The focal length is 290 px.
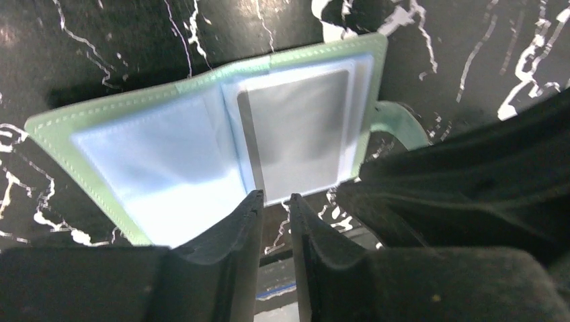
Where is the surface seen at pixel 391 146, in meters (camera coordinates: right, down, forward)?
(0.079, -0.012, 0.204)

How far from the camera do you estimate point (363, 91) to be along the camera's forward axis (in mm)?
155

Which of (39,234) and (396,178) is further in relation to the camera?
(39,234)

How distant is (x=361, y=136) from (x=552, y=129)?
0.095 metres

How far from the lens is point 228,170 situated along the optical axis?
16.0cm

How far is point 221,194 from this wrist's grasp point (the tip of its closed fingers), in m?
0.038

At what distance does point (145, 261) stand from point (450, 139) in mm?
132

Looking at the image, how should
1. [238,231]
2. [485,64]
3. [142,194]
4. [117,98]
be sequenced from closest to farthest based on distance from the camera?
[238,231]
[117,98]
[142,194]
[485,64]

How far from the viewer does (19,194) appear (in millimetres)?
143

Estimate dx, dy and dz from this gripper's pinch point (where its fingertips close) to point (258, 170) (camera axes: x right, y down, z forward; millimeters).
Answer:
(-10, -14, 19)

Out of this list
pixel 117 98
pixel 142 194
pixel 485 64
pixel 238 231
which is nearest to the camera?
pixel 238 231

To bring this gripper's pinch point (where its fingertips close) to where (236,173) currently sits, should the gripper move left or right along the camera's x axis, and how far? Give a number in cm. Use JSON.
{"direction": "left", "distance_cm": 2.2}

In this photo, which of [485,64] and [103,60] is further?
[485,64]

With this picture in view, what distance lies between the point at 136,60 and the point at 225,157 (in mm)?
61

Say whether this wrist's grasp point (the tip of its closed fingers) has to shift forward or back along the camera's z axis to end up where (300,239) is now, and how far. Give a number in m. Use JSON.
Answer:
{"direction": "back", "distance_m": 0.062}

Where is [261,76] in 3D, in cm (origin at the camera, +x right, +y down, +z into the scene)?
(-0.8, -3.9, 13.0)

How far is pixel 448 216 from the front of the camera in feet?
0.330

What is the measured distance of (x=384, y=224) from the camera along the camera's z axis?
0.424ft

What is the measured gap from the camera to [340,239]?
3.45 inches

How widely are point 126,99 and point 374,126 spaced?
0.137m

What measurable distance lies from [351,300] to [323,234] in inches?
2.10

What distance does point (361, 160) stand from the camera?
0.197 metres

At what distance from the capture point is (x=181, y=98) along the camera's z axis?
0.126 m

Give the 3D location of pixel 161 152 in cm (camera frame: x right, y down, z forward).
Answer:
(-5.5, -0.5, 13.6)

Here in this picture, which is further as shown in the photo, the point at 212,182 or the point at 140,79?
the point at 212,182

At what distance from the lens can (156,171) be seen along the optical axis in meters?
0.141

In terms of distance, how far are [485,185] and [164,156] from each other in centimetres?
12.7
